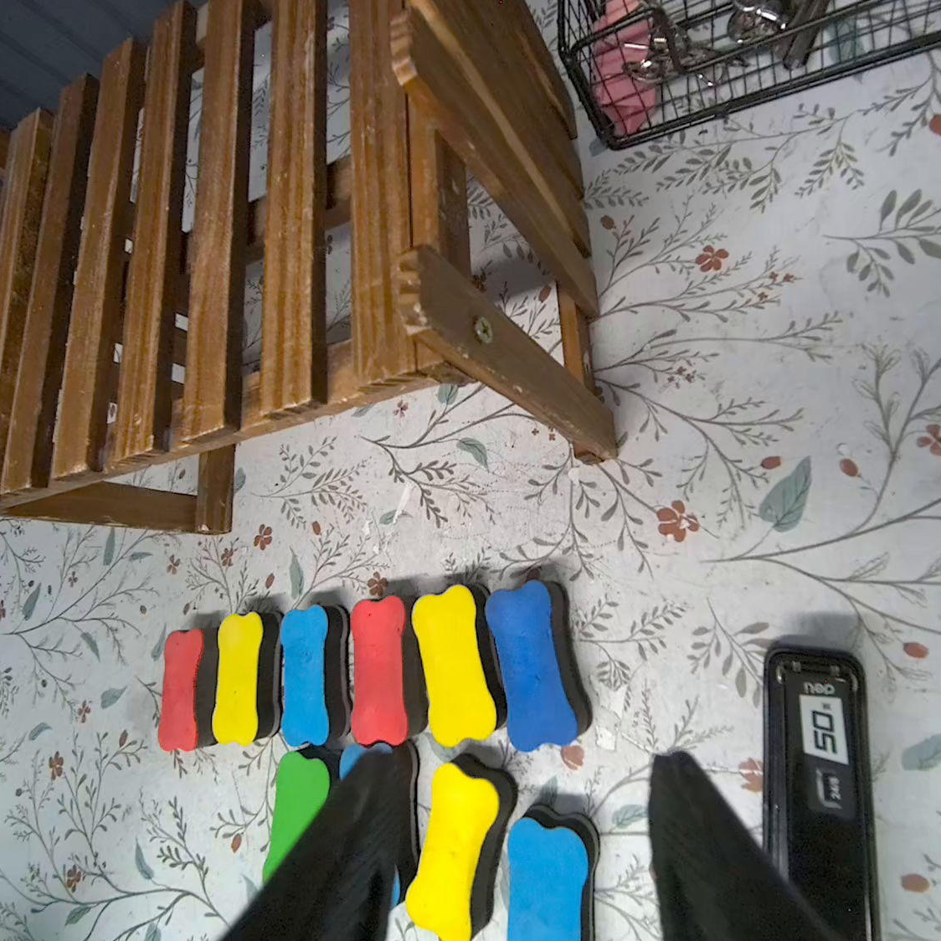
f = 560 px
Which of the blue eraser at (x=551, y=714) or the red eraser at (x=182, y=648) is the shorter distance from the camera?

Going with the blue eraser.

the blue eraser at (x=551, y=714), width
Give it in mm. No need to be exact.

Approximately 35 mm.

